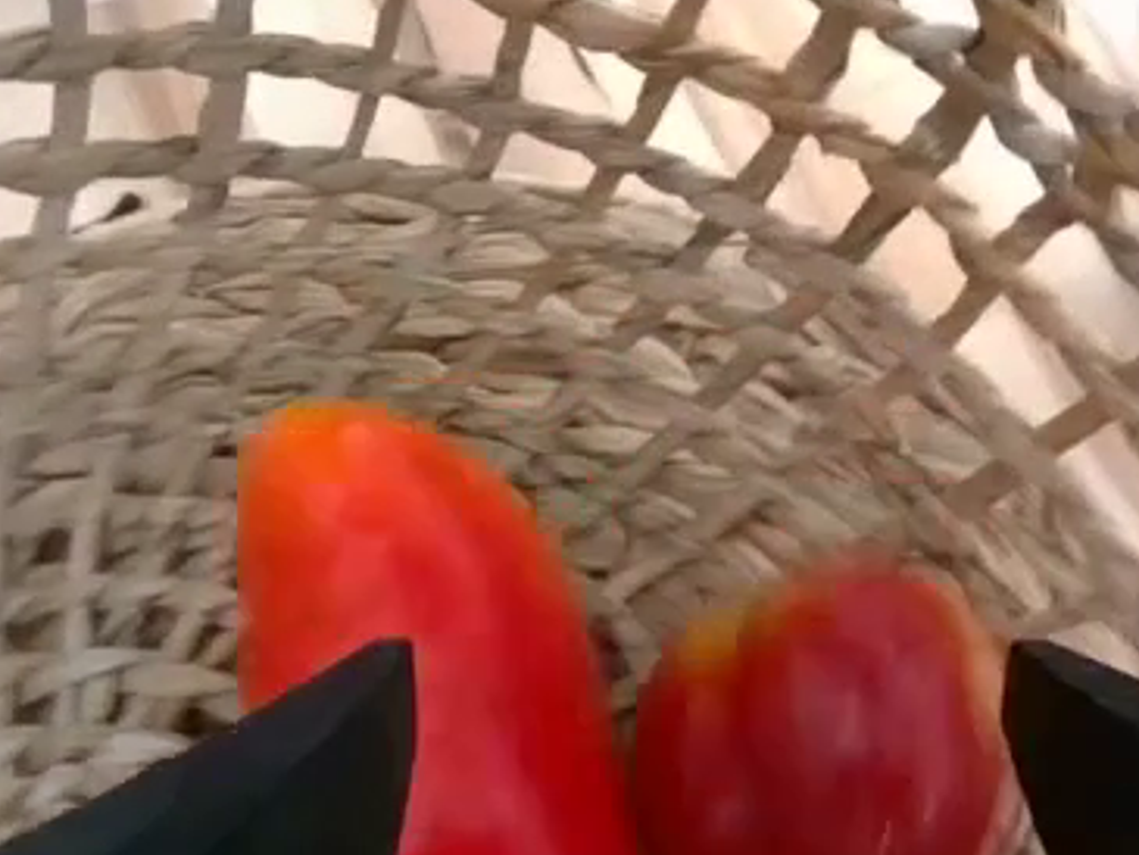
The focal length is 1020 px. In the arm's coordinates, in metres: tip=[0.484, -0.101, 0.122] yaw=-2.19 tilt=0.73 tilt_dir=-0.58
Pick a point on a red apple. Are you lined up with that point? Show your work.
Red apple: at (822, 753)
Spot straight below the gripper: (708, 740)
Error right in the image ≈ 0.016 m
Error up in the image ≈ -0.003 m
Image right, in the arm's axes = (cos(yaw), sin(yaw)) = (cos(-2.19), sin(-2.19)) = (-0.580, -0.814)
Image up, in the arm's axes = (-sin(yaw), cos(yaw)) = (0.814, -0.580)
Move = error right × image right + error up × image up = 0.016 × (-0.580, -0.814) + (-0.003) × (0.814, -0.580) = (-0.012, -0.011) m
New position = tip + move = (0.484, -0.101) + (-0.012, -0.011) = (0.472, -0.112) m
Length of the move = √((-0.012)² + (-0.011)²) = 0.016 m
Lined up (within 0.02 m)? 0.016 < 0.02, so yes
